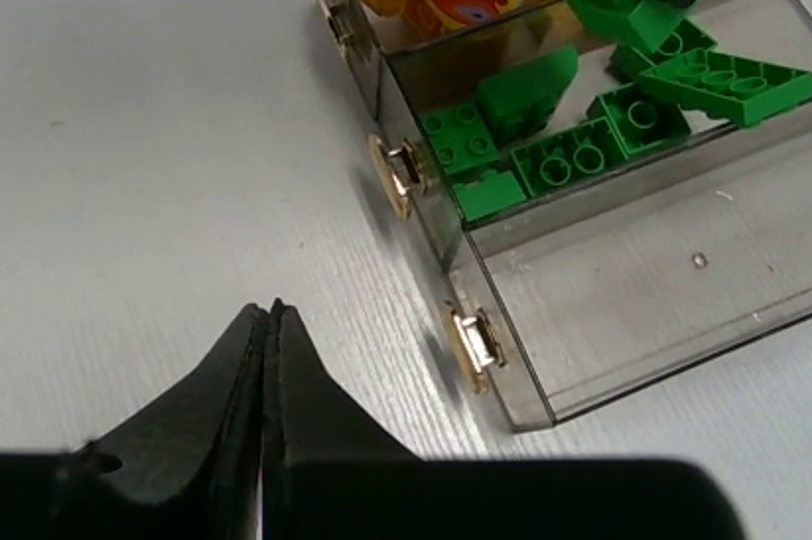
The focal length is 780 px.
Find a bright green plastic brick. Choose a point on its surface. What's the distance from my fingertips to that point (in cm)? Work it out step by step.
Where the fingertips would meet: pixel (269, 324), depth ≈ 14.9 cm
Bright green plastic brick: pixel (728, 87), depth ≈ 31.0 cm
Forward = object depth − fingertip depth = 31.0 − 14.9 = 16.1 cm
Right of the fingertips ≈ 17.9 cm
Down from the fingertips ≈ -7.8 cm
Distance = √(forward² + right² + down²) = √(16.1² + 17.9² + (-7.8)²) = 25.3 cm
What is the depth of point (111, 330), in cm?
35.4
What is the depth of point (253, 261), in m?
0.361
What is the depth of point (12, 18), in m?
0.409
